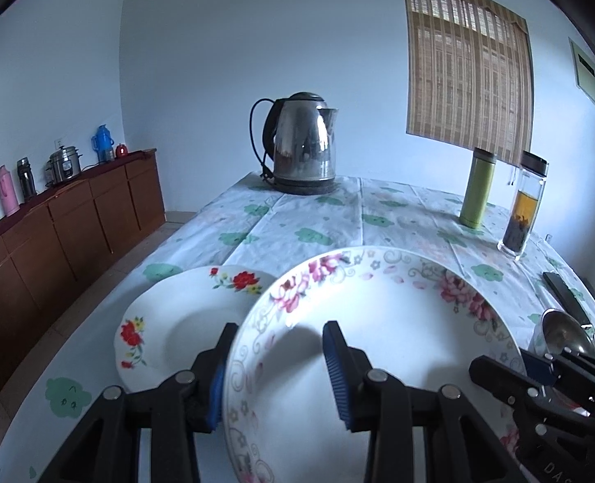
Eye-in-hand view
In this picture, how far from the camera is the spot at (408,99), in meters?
1.478
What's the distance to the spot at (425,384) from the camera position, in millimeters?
113
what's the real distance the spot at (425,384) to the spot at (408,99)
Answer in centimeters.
190.6
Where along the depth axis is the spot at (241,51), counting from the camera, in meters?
1.473
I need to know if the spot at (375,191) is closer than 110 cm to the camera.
Yep
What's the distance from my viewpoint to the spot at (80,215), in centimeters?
128.0
